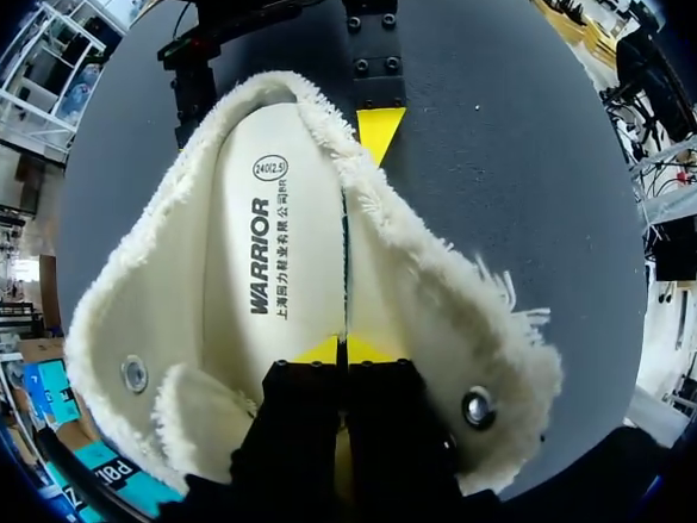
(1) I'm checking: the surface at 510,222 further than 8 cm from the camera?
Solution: yes
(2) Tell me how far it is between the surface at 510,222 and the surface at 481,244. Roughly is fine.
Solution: approx. 2 cm
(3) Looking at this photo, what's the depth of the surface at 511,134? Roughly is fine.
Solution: approx. 11 cm
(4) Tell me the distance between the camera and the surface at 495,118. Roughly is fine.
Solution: approx. 11 cm
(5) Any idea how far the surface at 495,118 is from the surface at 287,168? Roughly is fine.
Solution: approx. 12 cm
